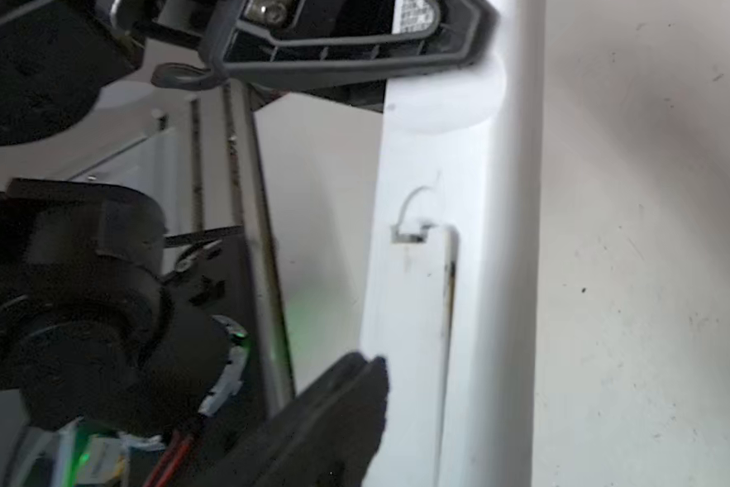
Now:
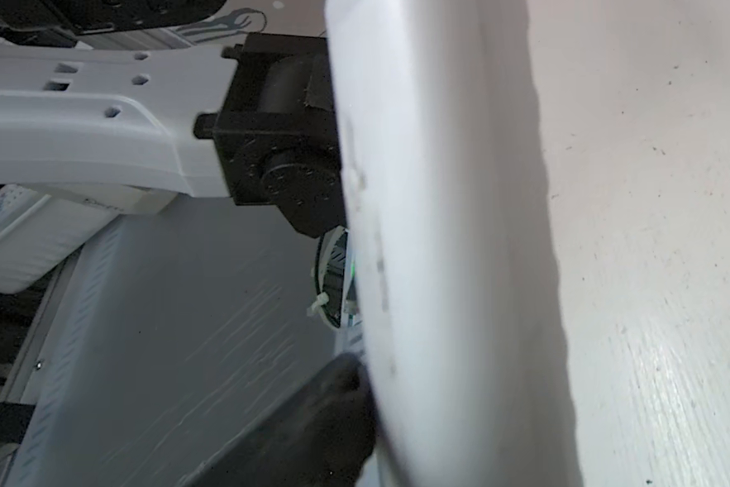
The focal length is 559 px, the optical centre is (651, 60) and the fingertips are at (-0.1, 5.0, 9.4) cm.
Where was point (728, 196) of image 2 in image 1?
[549, 325]
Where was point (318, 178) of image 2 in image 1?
[96, 339]
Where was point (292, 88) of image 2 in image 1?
[73, 237]
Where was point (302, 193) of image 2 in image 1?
[64, 363]
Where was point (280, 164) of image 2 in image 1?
[48, 326]
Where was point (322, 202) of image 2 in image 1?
[91, 372]
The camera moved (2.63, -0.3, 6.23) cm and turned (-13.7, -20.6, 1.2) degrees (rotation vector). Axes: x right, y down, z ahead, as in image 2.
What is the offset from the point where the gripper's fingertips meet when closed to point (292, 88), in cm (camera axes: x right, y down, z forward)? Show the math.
Match in image 1: (73, 237)
Lens distortion: small
With the camera's turn undone = (73, 237) rotated by (13.7, 20.6, -1.2) degrees = (400, 81)
Shift in x = 400 − 292 = 108 px
Pixels from centre = 400 − 651 = -251 px
Depth = (focal length × move right − pixels from centre × move ahead) / shift = (559 × 2.63 − (-251) × 6.23) / 108 = (1470.17 − (-1563.73)) / 108 = 3033.9 / 108 = 28.1 cm
Right of the camera = (x − centre x) × depth / focal length = (292 − 651) × 28.1 / 559 = -18.0 cm
Down from the camera = (y − centre y) × depth / focal length = (88 − 60) × 28.1 / 559 = 1.4 cm
From the fingertips = (right, down, depth) − fingertips = (-18.0, 1.4, 28.1) − (-0.1, 5.0, 9.4) = (-17.9, -3.6, 18.7) cm
Between the fingers? no
